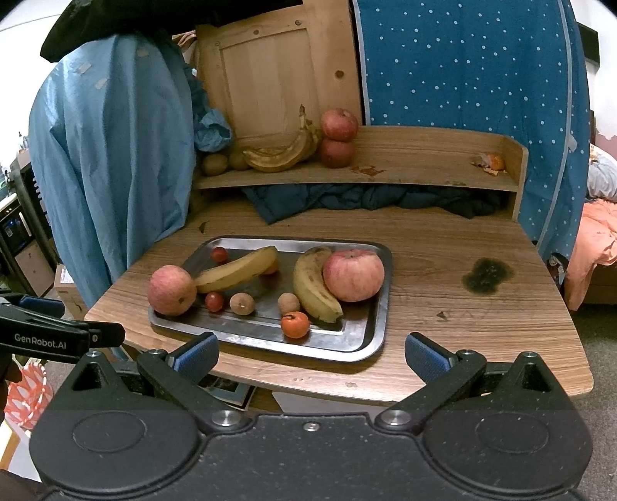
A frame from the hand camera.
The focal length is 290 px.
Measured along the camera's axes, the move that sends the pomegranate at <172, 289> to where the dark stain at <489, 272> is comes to 16.0 inches right, 0.7 inches up and 1.2 inches forward.
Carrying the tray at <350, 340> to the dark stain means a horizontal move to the right in the frame.
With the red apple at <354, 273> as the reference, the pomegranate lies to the left in the picture.
